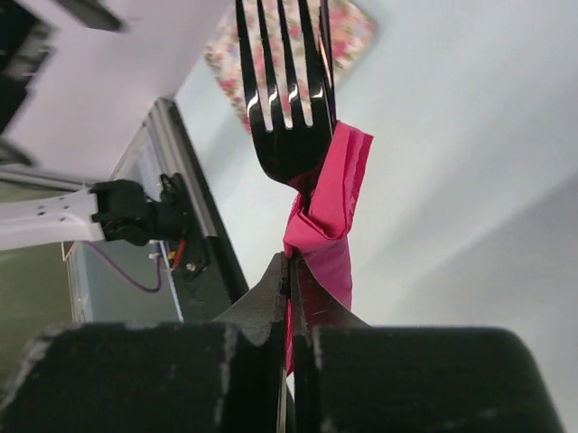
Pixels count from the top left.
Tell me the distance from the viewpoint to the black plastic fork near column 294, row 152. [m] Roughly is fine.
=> Roughly 0.13m from the viewpoint.
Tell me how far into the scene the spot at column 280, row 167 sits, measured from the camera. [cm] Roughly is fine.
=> It's about 13cm away.
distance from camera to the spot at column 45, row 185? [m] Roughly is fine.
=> Roughly 0.79m from the viewpoint.
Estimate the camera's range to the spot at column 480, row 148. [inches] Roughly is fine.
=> It's roughly 12in from the lens.
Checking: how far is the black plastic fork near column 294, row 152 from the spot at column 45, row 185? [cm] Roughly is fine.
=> It's about 87cm.
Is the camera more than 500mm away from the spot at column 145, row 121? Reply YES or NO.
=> YES
